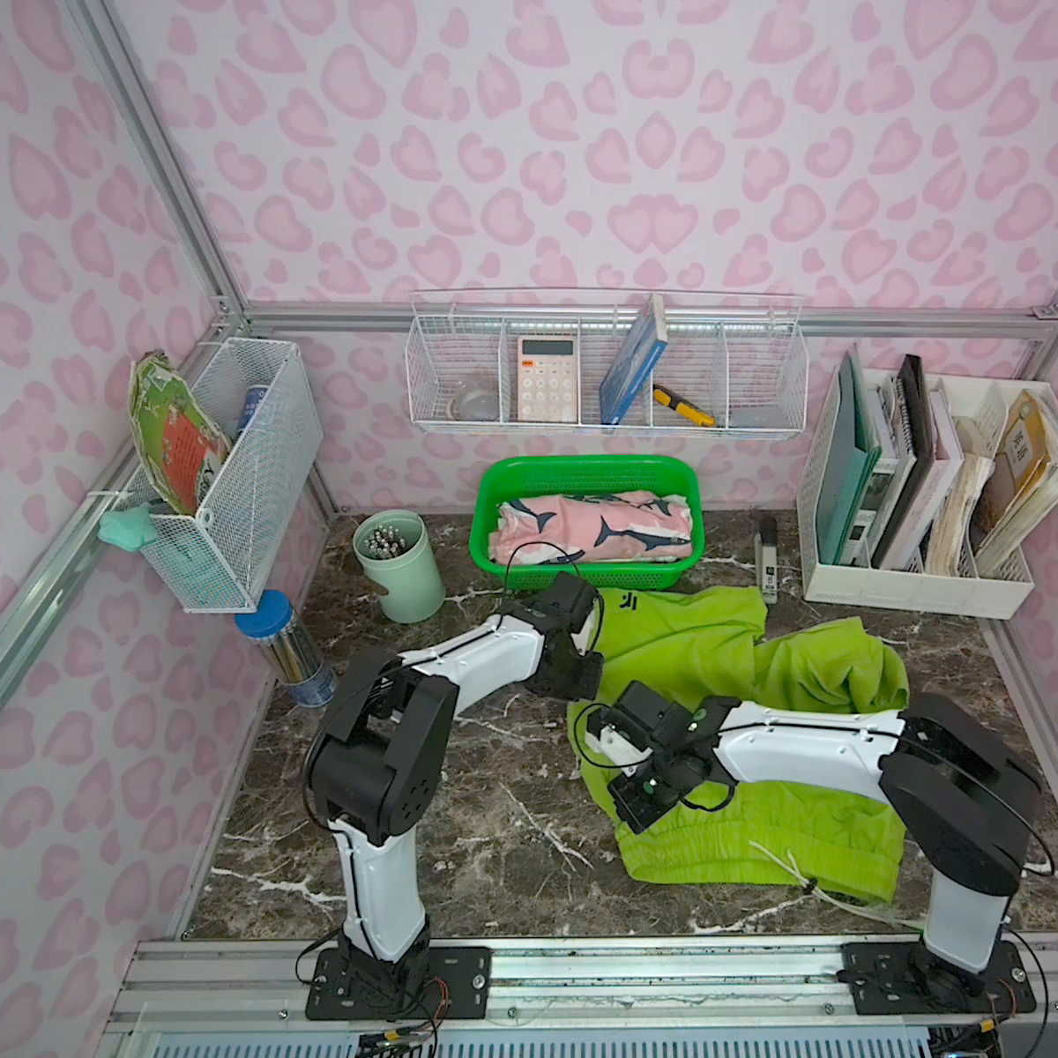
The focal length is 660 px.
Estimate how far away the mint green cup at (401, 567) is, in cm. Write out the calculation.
Actual size ≈ 10.9 cm
Opposite edges: (369, 579), (433, 555)
Apparent size = √((433 − 369)² + (579 − 555)²) = 68 px
Depth = focal length × actual size / apparent size = 660 × 10.9 / 68 = 105.8 cm
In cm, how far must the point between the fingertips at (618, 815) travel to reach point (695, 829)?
10.0
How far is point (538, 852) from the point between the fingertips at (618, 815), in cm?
11.2
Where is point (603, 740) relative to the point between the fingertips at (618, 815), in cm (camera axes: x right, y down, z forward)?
-1.9, -11.0, -3.9
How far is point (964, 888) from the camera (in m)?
0.505
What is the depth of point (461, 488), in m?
1.229
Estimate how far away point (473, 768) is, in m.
0.917
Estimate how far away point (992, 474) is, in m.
1.011
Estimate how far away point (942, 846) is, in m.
0.481
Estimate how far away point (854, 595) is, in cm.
108.1
